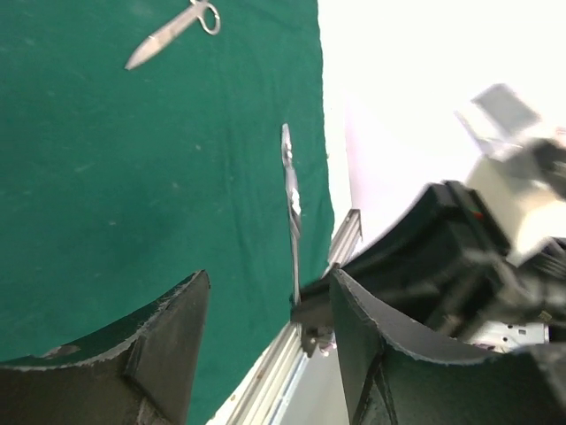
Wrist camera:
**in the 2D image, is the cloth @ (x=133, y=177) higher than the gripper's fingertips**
yes

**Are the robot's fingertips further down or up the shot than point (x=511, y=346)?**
up

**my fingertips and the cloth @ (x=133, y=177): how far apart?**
6.4in

